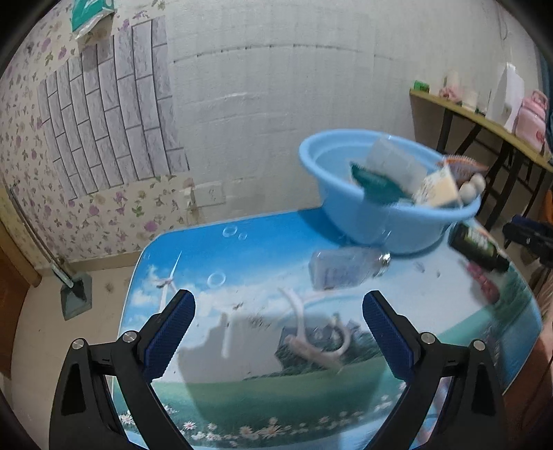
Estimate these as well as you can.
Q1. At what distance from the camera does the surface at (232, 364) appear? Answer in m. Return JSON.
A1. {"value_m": 0.154}

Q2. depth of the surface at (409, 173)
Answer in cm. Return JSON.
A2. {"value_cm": 16.6}

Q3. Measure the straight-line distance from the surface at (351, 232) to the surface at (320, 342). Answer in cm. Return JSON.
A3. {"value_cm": 12.7}

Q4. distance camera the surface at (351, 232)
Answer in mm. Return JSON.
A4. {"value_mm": 234}

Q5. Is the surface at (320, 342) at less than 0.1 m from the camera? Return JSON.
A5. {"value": false}

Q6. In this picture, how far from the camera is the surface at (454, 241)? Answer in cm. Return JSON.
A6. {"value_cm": 22.5}

